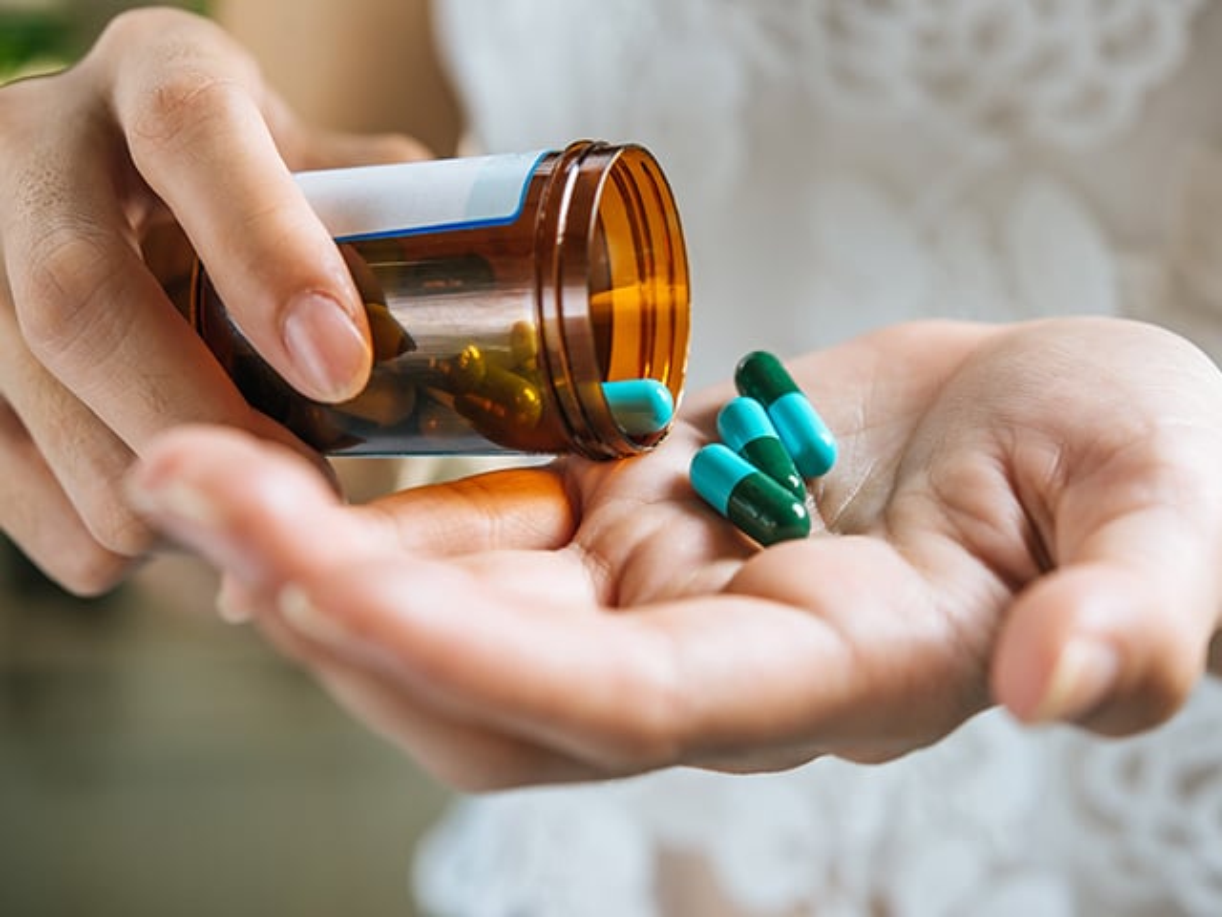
Prompt: Need the capsule at pixel (787, 413)'s length. Use cm. A rough figure will do.
Response: roughly 2 centimetres

Prompt: is the pill bottle at pixel (491, 302) over 10 centimetres wide
(yes/no)
Response: no

Prompt: Give me the width of the pile of capsules at pixel (764, 453), please. Use cm. A rough figure will do.
Response: roughly 2 centimetres

Prompt: What is the longest dimension of the bottle opening at pixel (621, 293) in cm? A rough figure will do.
Response: roughly 4 centimetres

Prompt: How far back from the lens is the capsule at pixel (787, 413) in cm? A rough figure will do.
Response: roughly 33 centimetres

